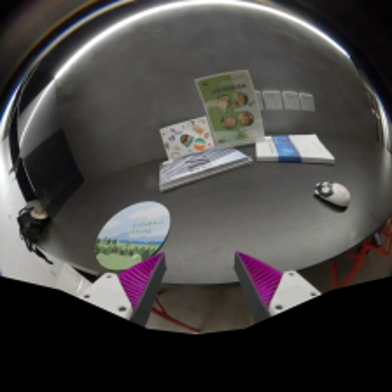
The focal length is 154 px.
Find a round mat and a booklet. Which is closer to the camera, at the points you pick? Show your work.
Round mat: pixel (133, 233), depth ~ 32.8 cm
Booklet: pixel (202, 167), depth ~ 50.3 cm
Depths: 32.8 < 50.3
Answer: round mat
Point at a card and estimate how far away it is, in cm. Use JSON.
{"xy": [186, 135], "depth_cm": 62.9}
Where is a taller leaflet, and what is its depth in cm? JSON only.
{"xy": [230, 107], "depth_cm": 51.2}
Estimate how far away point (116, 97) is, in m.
0.560
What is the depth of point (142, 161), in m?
0.766
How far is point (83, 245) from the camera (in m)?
0.331
